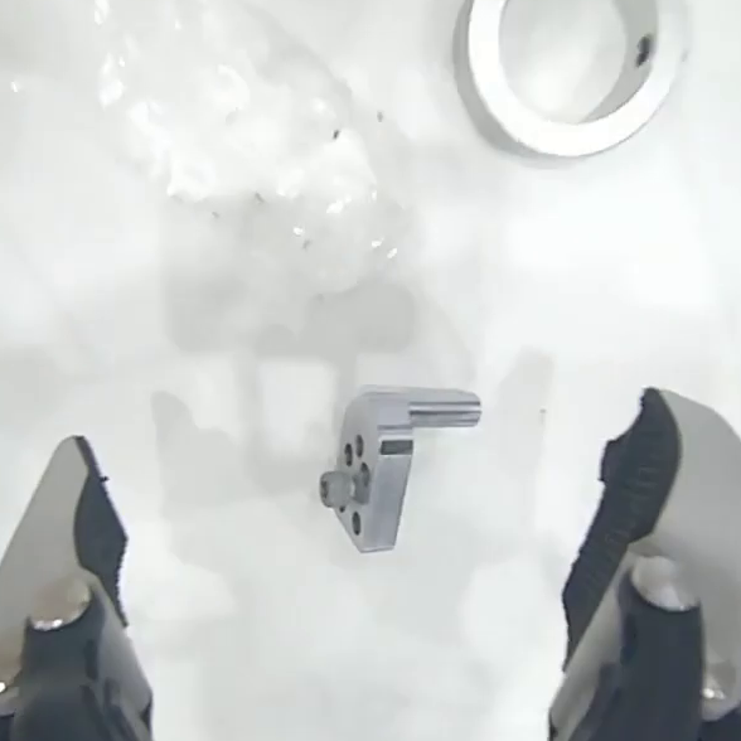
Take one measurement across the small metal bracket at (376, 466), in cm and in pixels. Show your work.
Real size ≈ 4.4 cm
Endpoints: (340, 520), (429, 389)
Size in pixels = sqrt((429 - 340)^2 + (520 - 389)^2) = 158 px
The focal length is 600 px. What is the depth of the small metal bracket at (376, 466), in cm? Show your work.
Depth = focal length * real size / size in pixels = 600 * 4.4 / 158 = 16.7 cm
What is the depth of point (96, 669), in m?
0.08
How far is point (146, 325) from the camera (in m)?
0.16
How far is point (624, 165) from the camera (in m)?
0.15
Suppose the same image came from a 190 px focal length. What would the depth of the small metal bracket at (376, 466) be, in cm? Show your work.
Depth = focal length * real size / size in pixels = 190 * 4.4 / 158 = 5.3 cm
